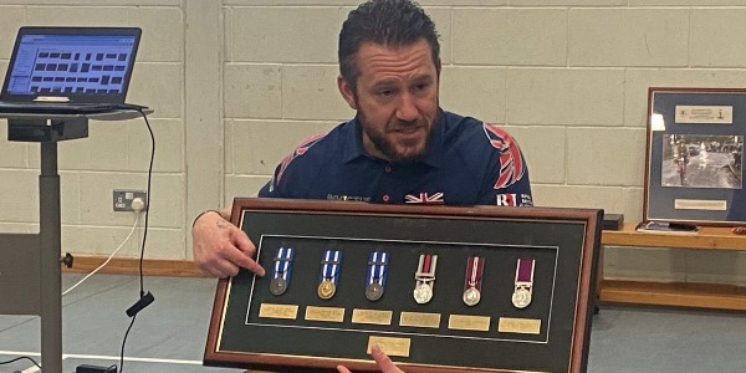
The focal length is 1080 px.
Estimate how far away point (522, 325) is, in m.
1.64
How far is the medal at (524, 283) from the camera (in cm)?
166.5
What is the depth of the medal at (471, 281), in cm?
168.8
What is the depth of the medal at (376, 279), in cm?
173.9
